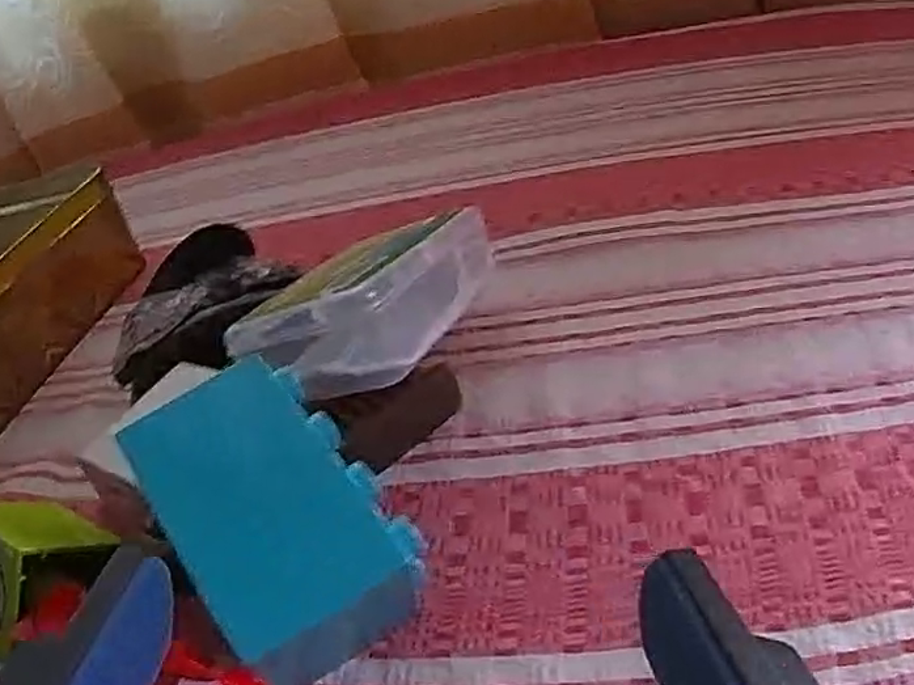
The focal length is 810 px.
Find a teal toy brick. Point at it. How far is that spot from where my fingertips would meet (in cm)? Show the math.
Where the fingertips would meet: at (409, 570), depth ≈ 12.9 cm
Teal toy brick: at (287, 548), depth ≈ 15.3 cm
Forward = object depth - fingertip depth = 15.3 - 12.9 = 2.4 cm
Right of the fingertips ≈ -2.4 cm
Down from the fingertips ≈ 0.2 cm
Straight-line distance = sqrt(forward^2 + right^2 + down^2) = sqrt(2.4^2 + (-2.4)^2 + 0.2^2) = 3.4 cm
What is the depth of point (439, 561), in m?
0.18
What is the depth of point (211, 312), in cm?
25.6
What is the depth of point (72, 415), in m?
0.28
